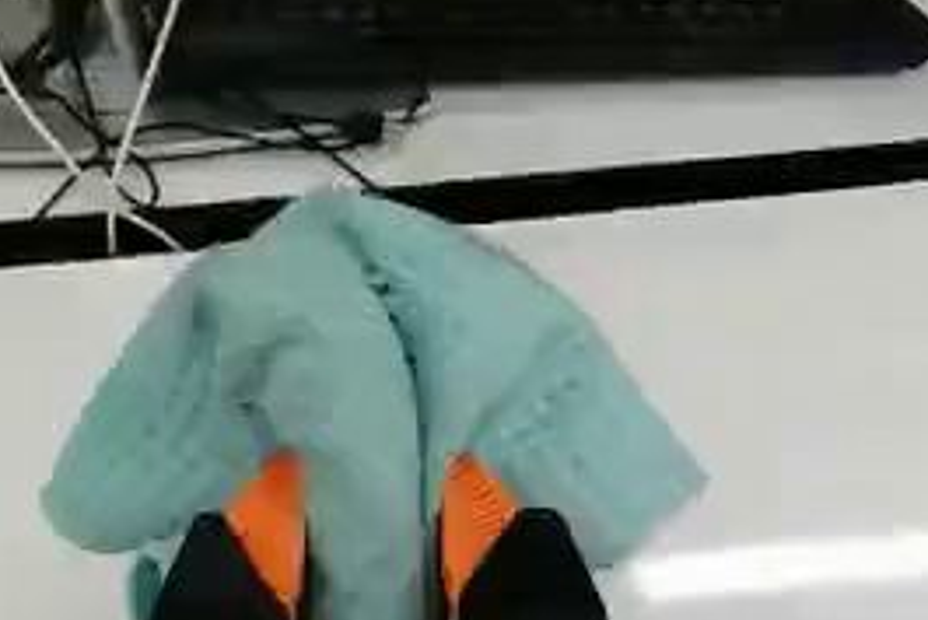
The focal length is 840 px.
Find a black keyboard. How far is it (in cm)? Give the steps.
Pixel: (306, 15)
Endpoints: (178, 23), (910, 6)
Apparent size = √((910 - 178)² + (23 - 6)²) = 732 px
Actual size ≈ 41.7 cm
Depth = focal length · actual size / apparent size = 840 · 41.7 / 732 = 47.9 cm
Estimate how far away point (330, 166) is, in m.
0.43
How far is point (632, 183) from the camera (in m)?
0.43
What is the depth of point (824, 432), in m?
0.34
